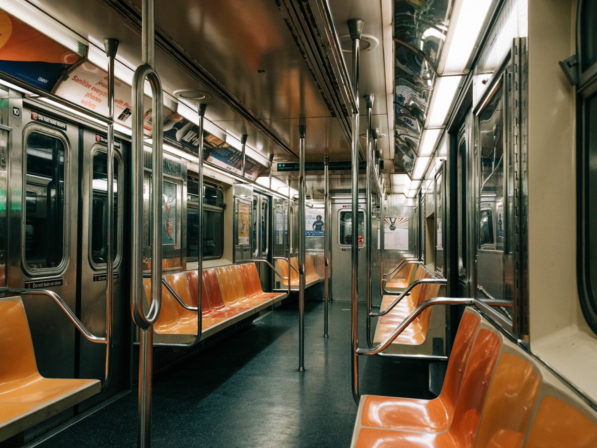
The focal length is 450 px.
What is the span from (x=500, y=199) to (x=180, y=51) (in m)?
2.21

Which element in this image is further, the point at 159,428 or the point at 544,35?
the point at 159,428

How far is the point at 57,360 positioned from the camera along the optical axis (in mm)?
3150

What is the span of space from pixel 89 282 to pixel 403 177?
6675mm

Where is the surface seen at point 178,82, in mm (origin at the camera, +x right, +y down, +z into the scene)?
(-980, -1158, 3657)

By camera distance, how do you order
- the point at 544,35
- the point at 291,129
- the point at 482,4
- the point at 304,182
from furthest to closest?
the point at 291,129, the point at 304,182, the point at 482,4, the point at 544,35

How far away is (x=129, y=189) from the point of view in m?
3.89

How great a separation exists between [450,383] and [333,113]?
2977 millimetres

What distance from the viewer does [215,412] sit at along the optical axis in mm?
3328

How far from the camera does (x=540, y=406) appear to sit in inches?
45.9

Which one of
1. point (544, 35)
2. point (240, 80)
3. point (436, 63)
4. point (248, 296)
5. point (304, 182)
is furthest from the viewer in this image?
point (248, 296)

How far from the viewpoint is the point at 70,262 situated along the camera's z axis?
3.27 metres

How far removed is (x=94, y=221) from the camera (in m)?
3.55

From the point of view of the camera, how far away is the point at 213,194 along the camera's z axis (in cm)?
625

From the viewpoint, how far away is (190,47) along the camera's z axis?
9.66ft

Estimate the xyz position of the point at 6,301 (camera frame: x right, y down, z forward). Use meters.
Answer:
(-1.67, 0.44, 2.54)

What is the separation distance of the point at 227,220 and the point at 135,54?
3627 mm

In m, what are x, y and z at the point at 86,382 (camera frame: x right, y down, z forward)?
(-1.17, 0.87, 2.45)

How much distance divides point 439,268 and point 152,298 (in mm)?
4170

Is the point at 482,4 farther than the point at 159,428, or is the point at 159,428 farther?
the point at 159,428

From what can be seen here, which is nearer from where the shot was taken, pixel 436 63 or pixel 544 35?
pixel 544 35

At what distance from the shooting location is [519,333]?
5.39ft

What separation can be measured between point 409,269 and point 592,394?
7.27 m
